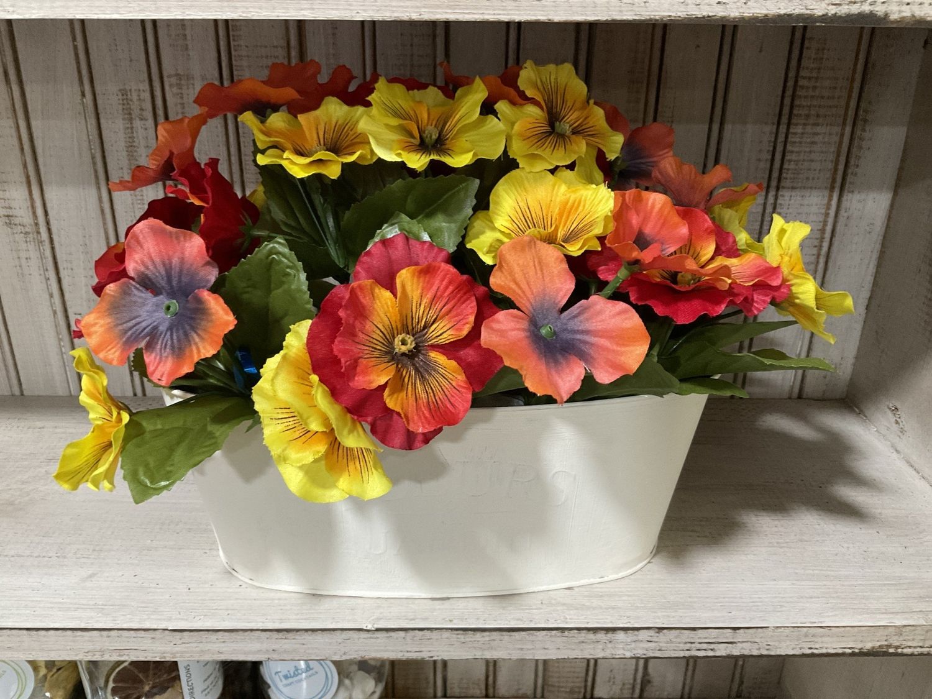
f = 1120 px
In the actual world, the green leaf at column 732, row 363 is how far from the oval planter at column 465, row 503? Give it in inches. Reply in plain English.

The green leaf at column 732, row 363 and the oval planter at column 465, row 503 sit about 6.0in from each other.

distance from camera to the green leaf at column 732, row 363? Give it in inches. Reply in plain English.

The green leaf at column 732, row 363 appears at a camera distance of 22.2in.

How far away does the oval planter at column 465, row 503 sit from the point where this was shot? Give it in inches. Reply in plain English.

The oval planter at column 465, row 503 appears at a camera distance of 22.6in.

Let me know the depth of the yellow pansy at column 314, row 430. Give it in inches. Reply in plain English.

Along the camera's viewing axis, the yellow pansy at column 314, row 430 is 20.4in out.

The artificial flower arrangement and the spot at pixel column 25, row 222: which is further from the camera? Reply in plain English.

When the artificial flower arrangement and the spot at pixel column 25, row 222 are compared by camera distance, the farther is the spot at pixel column 25, row 222.

